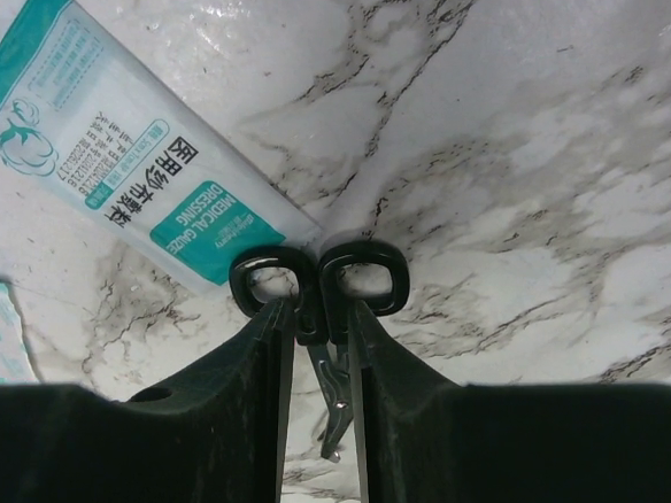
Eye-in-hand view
**Question:** Tell me whether the point at [379, 263] is closer to the camera than the point at [161, 23]. Yes or no?
**Answer:** No.

**Question:** Let me know the depth of the point at [52, 289]. (in metres)
**Answer:** 0.180 m.

**Question:** Is the point at [133, 15] at less than 0.17 m from the camera? Yes or no?
**Answer:** Yes.

**Question:** camera to the point at [269, 311] distance pls
(in metres)
**Answer:** 0.129 m.

**Question:** If I'm looking through this camera, how far away is the point at [108, 302] (metres)?
**Answer:** 0.182 m.

**Question:** Depth reading at the point at [292, 264] (metres)?
**Answer:** 0.152 m.

**Question:** Kindly provide the distance between the point at [379, 263] and the point at [161, 23]. (in metres)
**Answer:** 0.092 m.

